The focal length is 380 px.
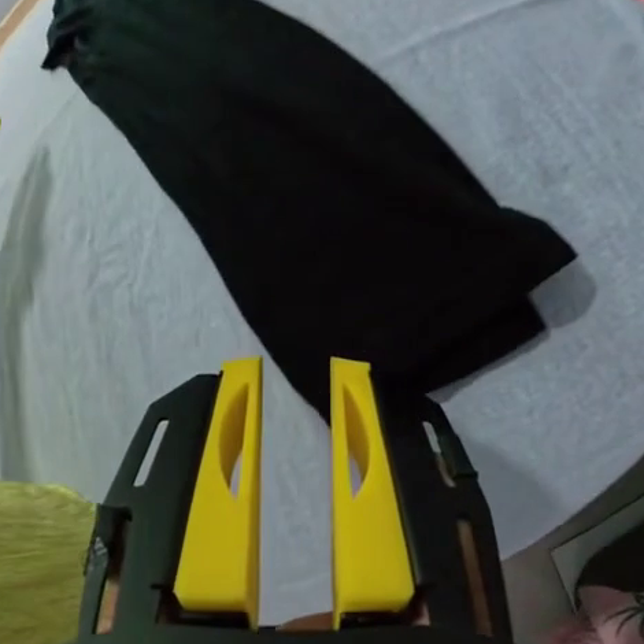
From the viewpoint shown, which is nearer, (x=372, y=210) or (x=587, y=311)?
(x=587, y=311)

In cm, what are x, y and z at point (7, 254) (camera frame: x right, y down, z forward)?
(-48.4, -12.5, 47.3)

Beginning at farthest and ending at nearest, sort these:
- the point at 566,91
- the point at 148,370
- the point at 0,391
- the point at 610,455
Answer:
1. the point at 0,391
2. the point at 148,370
3. the point at 566,91
4. the point at 610,455

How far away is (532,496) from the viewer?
20.8 cm

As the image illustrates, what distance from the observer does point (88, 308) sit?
0.373 metres

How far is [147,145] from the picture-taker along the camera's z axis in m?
0.375

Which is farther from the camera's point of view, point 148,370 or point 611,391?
point 148,370

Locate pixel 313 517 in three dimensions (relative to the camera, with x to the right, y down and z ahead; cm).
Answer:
(-0.5, 14.0, 25.2)

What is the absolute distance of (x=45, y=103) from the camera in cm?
51.6

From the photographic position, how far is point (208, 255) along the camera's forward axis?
1.040 ft

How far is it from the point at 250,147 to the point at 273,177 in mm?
44

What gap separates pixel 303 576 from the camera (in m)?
0.246

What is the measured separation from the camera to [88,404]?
0.352 m

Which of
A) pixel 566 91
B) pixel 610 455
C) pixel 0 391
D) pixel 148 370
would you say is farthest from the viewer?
pixel 0 391

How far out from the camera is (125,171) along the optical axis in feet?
1.271

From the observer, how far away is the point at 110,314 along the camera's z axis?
35.8 centimetres

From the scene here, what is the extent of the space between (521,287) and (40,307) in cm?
51.9

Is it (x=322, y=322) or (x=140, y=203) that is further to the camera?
(x=140, y=203)

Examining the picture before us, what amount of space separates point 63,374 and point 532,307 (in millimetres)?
461

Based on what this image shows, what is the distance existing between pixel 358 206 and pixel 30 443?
478 mm

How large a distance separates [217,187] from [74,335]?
0.761 feet

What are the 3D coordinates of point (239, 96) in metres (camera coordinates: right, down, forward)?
(-0.076, -0.220, 0.335)

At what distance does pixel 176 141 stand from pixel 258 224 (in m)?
0.153
